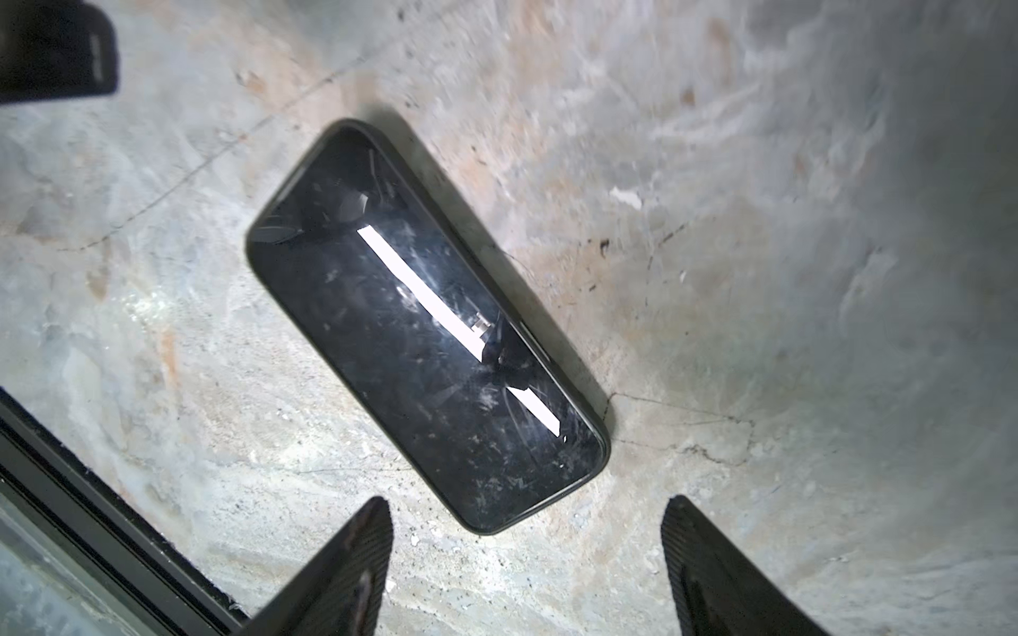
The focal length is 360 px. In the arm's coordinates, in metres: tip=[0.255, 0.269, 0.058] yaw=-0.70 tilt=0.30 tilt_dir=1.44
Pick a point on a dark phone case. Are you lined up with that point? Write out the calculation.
Dark phone case: pixel (366, 129)
Going straight down, the gripper lands at: (538, 427)
Error right in the image ~ -0.057 m
Error up in the image ~ 0.100 m
Image right, in the arm's axes = (cos(yaw), sin(yaw)) = (cos(-0.70), sin(-0.70)) = (0.765, -0.644)
Image up, in the arm's axes = (-sin(yaw), cos(yaw)) = (0.644, 0.765)
Move = error right * image right + error up * image up = -0.057 * (0.765, -0.644) + 0.100 * (0.644, 0.765) = (0.021, 0.113) m
New position = tip + move = (0.255, 0.269) + (0.021, 0.113) = (0.276, 0.382) m
Distance to move = sqrt(0.021**2 + 0.113**2) = 0.115 m
Lined up (within 0.02 m)? 0.115 >= 0.02, so no
